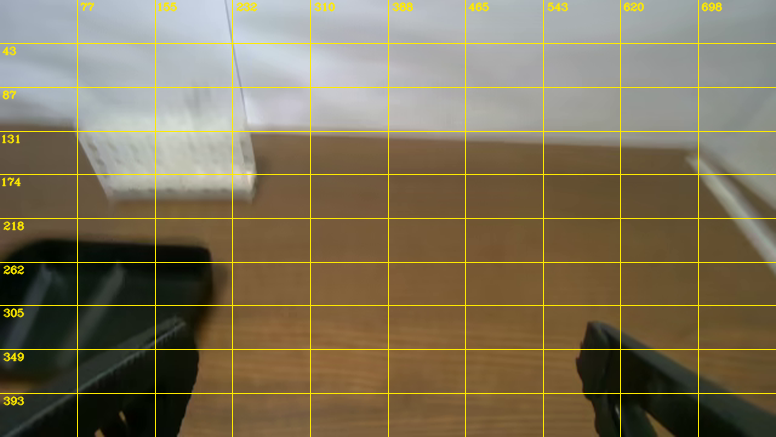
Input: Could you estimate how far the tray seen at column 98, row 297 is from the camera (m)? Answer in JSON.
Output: {"value_m": 0.366}
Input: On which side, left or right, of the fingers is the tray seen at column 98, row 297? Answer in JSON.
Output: {"value": "left"}
